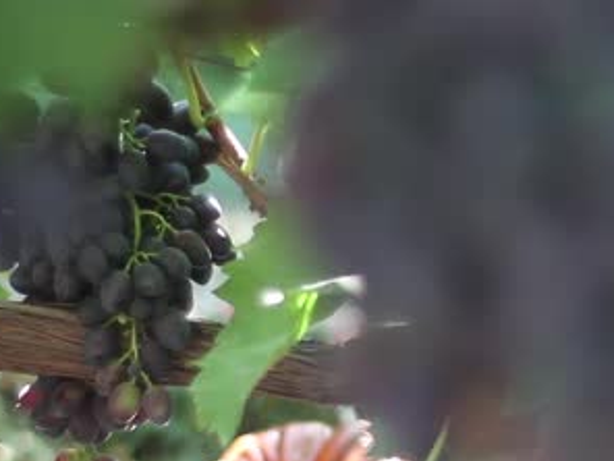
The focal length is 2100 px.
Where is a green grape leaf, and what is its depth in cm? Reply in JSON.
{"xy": [252, 329], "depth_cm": 111.1}
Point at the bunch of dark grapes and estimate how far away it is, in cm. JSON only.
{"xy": [117, 256], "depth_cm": 121.6}
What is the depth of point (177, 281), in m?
1.278
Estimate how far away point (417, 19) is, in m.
0.839
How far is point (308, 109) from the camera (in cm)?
84.6
